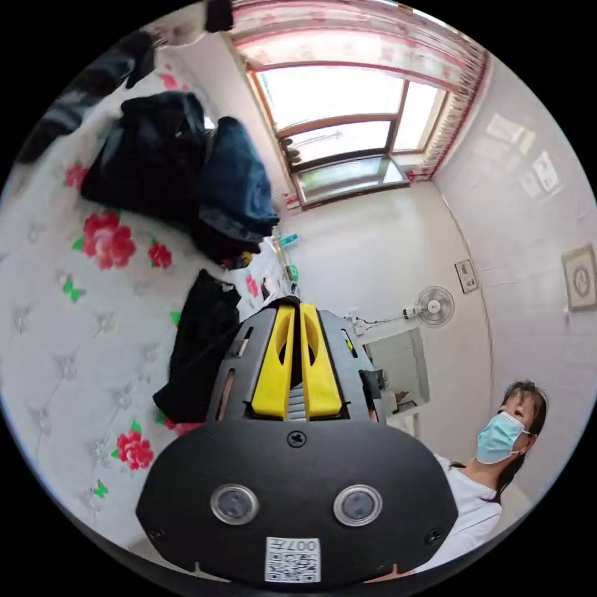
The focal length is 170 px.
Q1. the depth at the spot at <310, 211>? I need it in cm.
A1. 219 cm, roughly.

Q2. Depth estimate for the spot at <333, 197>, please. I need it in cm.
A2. Close to 185 cm.

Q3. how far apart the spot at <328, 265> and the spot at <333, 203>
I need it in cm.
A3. It comes to 88 cm.

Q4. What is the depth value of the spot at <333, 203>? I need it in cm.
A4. Around 210 cm.

